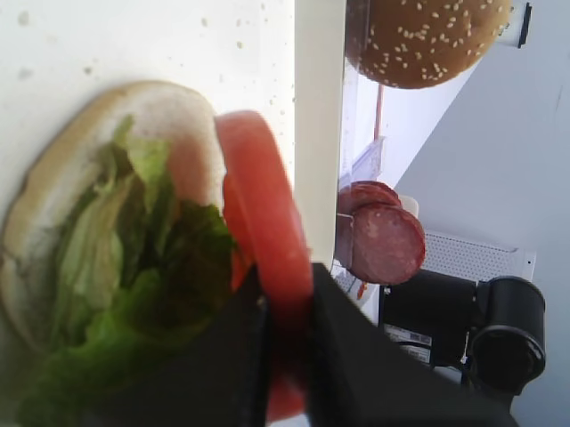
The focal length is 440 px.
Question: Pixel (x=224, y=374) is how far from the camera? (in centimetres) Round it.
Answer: 7 cm

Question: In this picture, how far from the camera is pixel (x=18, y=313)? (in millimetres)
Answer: 103 mm

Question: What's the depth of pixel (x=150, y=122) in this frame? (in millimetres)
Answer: 121 mm

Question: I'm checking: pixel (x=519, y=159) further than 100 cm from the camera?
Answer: yes

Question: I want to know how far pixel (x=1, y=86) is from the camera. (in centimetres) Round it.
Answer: 10 cm

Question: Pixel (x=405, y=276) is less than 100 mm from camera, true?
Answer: no

